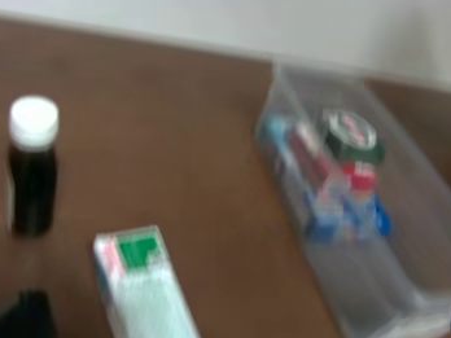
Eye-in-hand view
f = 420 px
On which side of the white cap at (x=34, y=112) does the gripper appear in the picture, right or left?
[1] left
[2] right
[2]
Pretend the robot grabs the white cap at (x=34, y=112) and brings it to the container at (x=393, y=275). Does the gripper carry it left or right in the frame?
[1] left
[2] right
[2]
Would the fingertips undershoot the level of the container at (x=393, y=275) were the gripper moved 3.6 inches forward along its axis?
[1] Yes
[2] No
[1]
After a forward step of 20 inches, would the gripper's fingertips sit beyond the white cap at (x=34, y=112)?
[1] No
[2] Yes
[2]
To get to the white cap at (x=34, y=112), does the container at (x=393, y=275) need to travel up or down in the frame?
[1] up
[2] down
[1]
